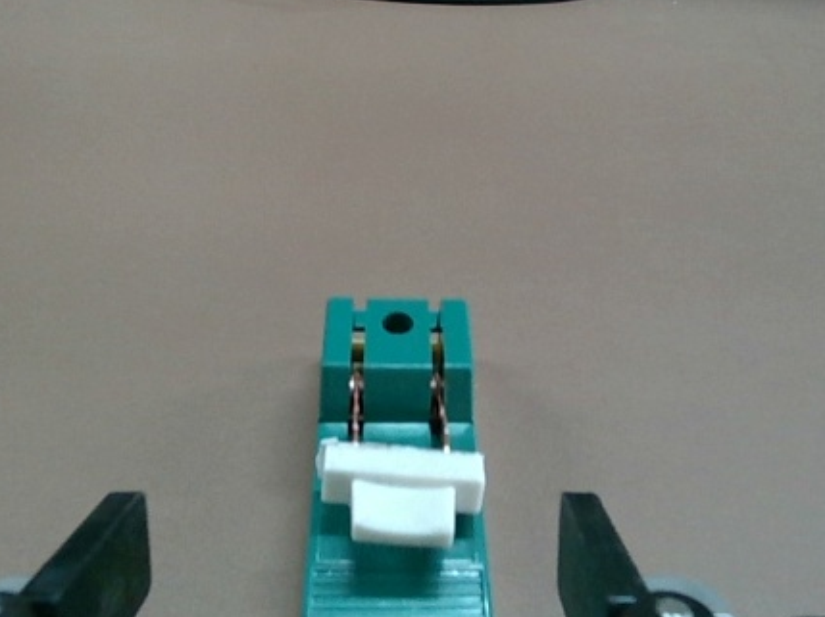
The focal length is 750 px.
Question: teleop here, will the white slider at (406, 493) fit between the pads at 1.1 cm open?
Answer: no

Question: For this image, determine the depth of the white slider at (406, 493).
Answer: 17.0 cm

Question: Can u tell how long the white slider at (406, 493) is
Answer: 3.7 cm

